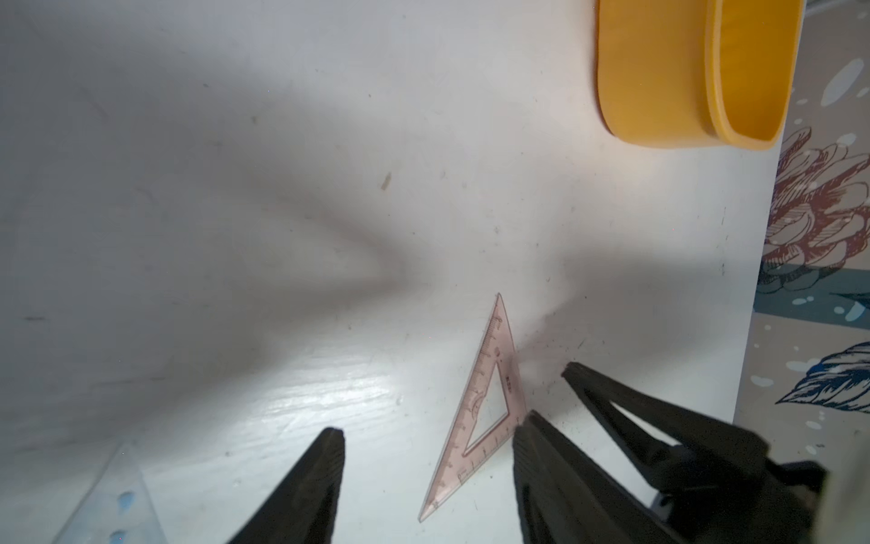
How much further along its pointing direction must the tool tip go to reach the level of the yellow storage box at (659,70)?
128 millimeters.

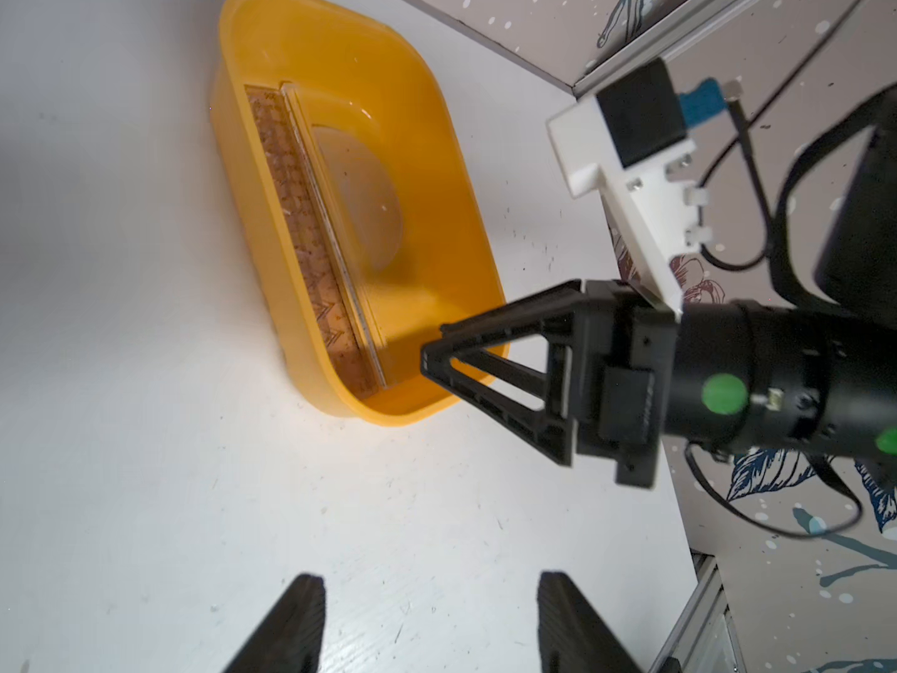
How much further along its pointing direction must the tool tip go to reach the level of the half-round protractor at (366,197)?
284 millimeters.

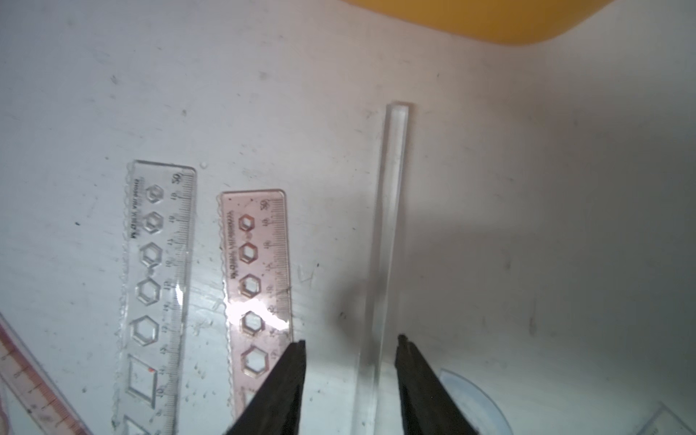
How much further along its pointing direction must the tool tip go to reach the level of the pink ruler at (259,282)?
29 millimeters.

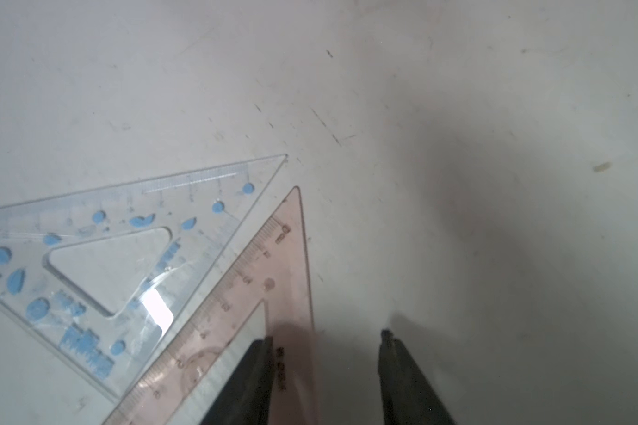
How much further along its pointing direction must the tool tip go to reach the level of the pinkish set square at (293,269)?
17 millimeters.

